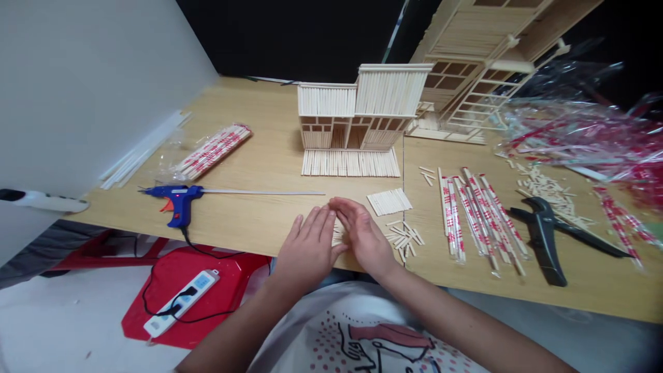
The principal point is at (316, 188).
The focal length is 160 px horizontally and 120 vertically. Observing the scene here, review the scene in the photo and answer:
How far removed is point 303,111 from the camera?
28.2 cm

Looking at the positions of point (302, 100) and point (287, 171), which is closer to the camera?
point (302, 100)

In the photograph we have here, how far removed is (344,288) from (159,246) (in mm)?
1039

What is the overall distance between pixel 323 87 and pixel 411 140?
27.0 cm

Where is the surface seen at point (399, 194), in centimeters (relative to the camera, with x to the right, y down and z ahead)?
(16.7, 1.6, 33.0)

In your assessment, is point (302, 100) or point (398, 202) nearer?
point (302, 100)

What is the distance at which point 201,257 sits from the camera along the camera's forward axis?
0.539 meters

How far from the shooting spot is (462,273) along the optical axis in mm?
268

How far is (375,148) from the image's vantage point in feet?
1.226

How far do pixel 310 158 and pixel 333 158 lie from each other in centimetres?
5.2

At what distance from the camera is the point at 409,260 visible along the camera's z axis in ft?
0.904

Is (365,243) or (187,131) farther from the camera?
(187,131)

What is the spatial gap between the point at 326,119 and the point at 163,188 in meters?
0.360

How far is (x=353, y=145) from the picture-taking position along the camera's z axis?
1.298 feet

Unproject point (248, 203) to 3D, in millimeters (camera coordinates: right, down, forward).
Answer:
(-137, 40, 328)

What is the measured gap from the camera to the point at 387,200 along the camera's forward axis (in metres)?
0.325

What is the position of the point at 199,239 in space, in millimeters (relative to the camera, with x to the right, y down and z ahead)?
(-211, 122, 294)

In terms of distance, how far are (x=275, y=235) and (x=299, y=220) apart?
0.053 m

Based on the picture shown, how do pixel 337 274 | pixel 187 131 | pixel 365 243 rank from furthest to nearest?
1. pixel 187 131
2. pixel 337 274
3. pixel 365 243

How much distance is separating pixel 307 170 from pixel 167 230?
30.0cm

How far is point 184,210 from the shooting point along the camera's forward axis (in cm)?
30.8

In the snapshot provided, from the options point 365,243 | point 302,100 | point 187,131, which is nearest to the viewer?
point 365,243

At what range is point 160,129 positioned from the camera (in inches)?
16.38
